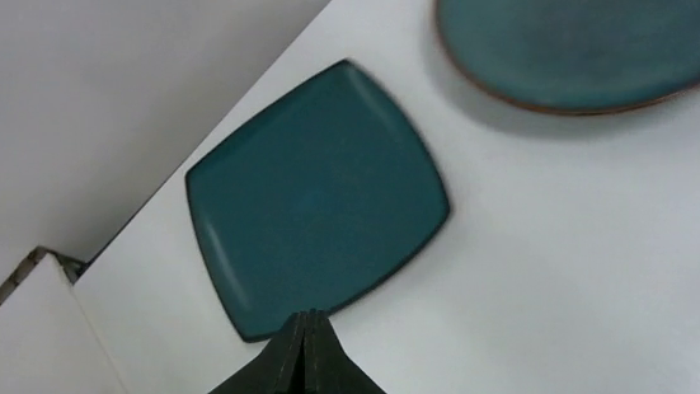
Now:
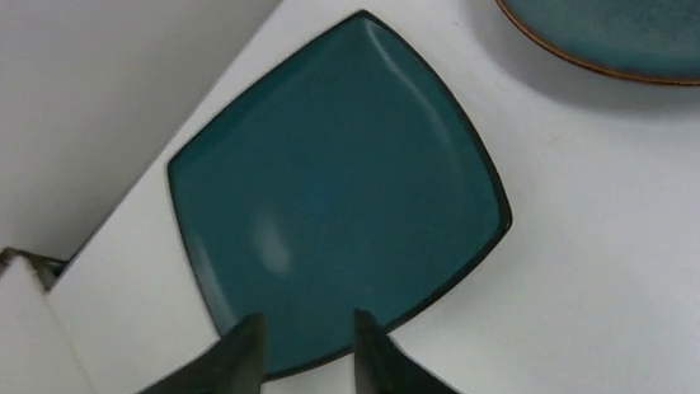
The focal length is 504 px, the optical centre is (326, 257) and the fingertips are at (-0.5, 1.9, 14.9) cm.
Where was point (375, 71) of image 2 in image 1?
[354, 104]
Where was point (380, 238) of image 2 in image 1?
[354, 228]
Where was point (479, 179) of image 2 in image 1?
[430, 184]
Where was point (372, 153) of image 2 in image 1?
[351, 165]
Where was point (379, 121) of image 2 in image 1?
[356, 141]
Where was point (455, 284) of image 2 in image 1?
[409, 260]
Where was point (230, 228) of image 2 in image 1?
[237, 223]
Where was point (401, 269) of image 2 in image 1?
[370, 251]
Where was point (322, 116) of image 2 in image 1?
[312, 137]
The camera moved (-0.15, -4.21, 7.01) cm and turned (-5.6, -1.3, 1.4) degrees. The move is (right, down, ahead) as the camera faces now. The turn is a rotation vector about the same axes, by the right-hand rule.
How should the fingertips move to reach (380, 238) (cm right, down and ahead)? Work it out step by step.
In image 1: (354, 228)
Lens distortion: small
With the camera's turn undone = (354, 228) rotated by (5.6, 1.3, -1.4) degrees = (365, 177)
Shift in y = 177 - 238 = -61 px
Pixels from centre = 177 - 257 = -80 px
Depth = (focal length · move down - pixels from centre · move ahead) / shift = (504 · (-4.21) - (-80) · 7.01) / (-61) = (-2121.84 - (-560.8)) / (-61) = -1561.04 / (-61) = 25.6 cm
Right of the camera = (x - centre x) · depth / focal length = (380 - 326) · 25.6 / 504 = 2.7 cm
Down from the camera = (y - centre y) · depth / focal length = (238 - 257) · 25.6 / 504 = -1.0 cm
Offset = (right, down, depth) - fingertips = (2.7, -1.0, 25.6) - (-0.5, 1.9, 14.9) = (3.2, -2.9, 10.7) cm
Between the fingers? no
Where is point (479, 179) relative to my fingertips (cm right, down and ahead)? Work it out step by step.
In image 1: (430, 184)
Lens distortion: small
With the camera's turn undone = (430, 184) rotated by (5.6, 1.3, -1.4) degrees = (442, 130)
Shift in y = 130 - 179 = -49 px
Pixels from centre = 130 - 257 = -127 px
Depth = (focal length · move down - pixels from centre · move ahead) / shift = (504 · (-4.21) - (-127) · 7.01) / (-49) = (-2121.84 - (-890.27)) / (-49) = -1231.57 / (-49) = 25.1 cm
Right of the camera = (x - centre x) · depth / focal length = (479 - 326) · 25.1 / 504 = 7.6 cm
Down from the camera = (y - centre y) · depth / focal length = (179 - 257) · 25.1 / 504 = -3.9 cm
Offset = (right, down, depth) - fingertips = (7.6, -3.9, 25.1) - (-0.5, 1.9, 14.9) = (8.1, -5.8, 10.2) cm
Between the fingers? no
